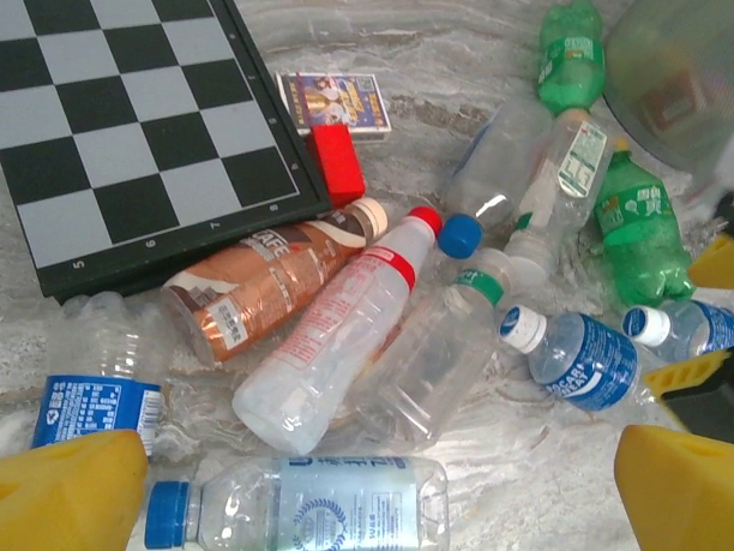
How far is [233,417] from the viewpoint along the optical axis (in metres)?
0.30

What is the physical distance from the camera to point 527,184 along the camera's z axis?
1.219 ft

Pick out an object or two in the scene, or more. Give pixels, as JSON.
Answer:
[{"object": "clear blue-capped bottle", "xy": [307, 507]}]

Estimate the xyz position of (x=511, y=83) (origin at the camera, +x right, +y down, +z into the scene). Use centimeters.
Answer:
(15.1, -20.1, 48.9)

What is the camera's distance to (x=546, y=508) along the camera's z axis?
1.108 ft

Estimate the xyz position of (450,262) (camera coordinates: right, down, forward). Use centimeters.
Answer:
(6.9, -1.1, 38.9)

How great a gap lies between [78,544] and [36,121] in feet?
0.98

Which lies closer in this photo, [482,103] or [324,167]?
[324,167]

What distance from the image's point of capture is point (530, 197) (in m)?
0.38

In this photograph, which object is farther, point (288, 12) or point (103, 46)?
point (288, 12)

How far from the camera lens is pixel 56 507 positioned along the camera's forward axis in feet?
0.23

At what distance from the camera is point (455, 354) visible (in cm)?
30.3

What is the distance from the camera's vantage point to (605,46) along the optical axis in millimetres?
538

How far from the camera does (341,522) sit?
0.24 m

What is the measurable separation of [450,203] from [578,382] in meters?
0.17

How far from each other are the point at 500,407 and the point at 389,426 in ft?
0.37

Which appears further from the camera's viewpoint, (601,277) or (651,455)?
(601,277)

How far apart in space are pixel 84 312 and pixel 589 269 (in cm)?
40.0
